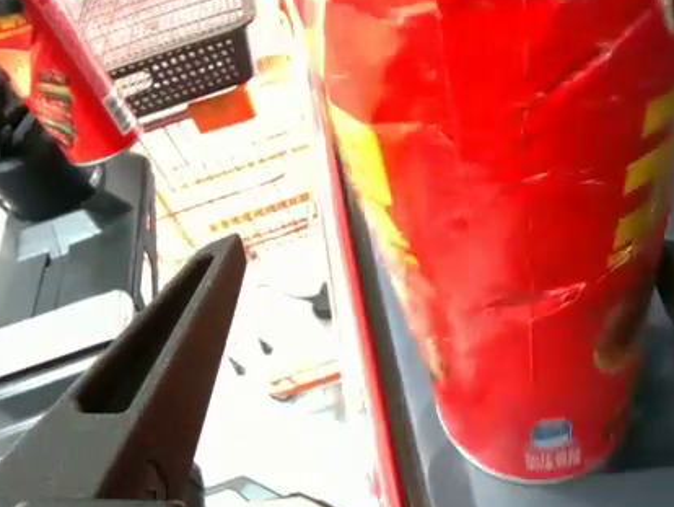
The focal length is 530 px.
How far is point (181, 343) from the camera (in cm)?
9.0
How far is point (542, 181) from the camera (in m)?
0.09
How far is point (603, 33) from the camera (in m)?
0.07
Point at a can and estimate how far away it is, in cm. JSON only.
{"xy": [31, 43], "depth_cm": 36.9}
